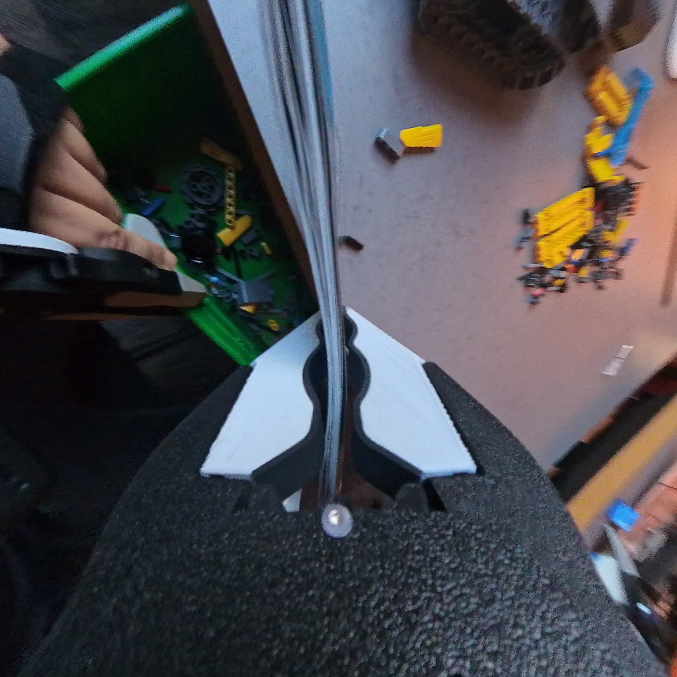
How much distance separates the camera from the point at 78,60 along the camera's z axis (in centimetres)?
58.2

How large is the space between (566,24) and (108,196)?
30.8cm

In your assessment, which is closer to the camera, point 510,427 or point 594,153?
point 594,153

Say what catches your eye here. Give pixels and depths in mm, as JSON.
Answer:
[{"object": "large black tyre", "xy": [491, 44], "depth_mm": 217}]

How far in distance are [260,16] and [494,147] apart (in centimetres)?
20.7

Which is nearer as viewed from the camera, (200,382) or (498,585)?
(498,585)

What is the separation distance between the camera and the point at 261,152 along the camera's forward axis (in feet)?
0.619

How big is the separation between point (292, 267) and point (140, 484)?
0.898 feet

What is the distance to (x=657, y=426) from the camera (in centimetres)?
49.0

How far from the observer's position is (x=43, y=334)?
0.279 m

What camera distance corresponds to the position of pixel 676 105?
35.0 centimetres

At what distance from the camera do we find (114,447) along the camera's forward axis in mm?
301

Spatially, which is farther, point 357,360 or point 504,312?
point 504,312

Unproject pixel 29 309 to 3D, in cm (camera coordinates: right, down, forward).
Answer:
(-13.9, -1.3, 12.7)

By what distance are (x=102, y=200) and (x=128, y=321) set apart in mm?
741

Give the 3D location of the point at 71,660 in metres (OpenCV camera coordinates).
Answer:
(-0.035, 0.043, 0.038)

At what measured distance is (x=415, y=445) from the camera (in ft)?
0.228

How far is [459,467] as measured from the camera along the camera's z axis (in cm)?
6.5
